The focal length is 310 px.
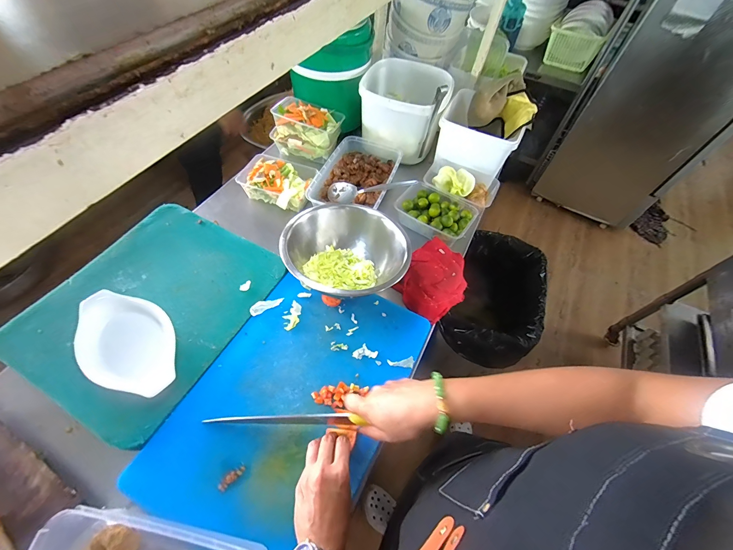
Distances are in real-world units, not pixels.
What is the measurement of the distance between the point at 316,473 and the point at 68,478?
38.0cm

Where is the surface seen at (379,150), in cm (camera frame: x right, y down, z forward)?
(3.4, -31.9, 79.2)

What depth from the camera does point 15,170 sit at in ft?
0.28

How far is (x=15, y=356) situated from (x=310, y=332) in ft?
1.51

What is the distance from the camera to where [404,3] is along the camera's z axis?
760mm

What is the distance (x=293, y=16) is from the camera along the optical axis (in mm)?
152

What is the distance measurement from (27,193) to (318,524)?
40.4 centimetres

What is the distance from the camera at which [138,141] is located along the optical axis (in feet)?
0.36

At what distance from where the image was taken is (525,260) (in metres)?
1.09

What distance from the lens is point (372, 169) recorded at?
2.498ft

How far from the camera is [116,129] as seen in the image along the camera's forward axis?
0.10 metres

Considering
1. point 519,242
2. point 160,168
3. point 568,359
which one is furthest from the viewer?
point 160,168

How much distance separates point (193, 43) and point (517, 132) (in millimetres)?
807

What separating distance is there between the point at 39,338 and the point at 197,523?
40.1 cm

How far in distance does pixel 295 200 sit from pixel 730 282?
1.31 m

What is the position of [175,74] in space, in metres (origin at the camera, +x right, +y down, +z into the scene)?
(-0.070, -0.074, 0.113)

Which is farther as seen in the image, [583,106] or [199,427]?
[583,106]

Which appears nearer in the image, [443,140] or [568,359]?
[443,140]

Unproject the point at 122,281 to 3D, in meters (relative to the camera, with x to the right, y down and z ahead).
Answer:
(-0.467, 0.012, 0.589)

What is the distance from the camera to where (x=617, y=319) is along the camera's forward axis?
5.274ft

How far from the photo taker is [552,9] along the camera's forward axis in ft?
5.16

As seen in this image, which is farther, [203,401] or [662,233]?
[662,233]

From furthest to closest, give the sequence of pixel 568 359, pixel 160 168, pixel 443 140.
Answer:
pixel 160 168
pixel 568 359
pixel 443 140
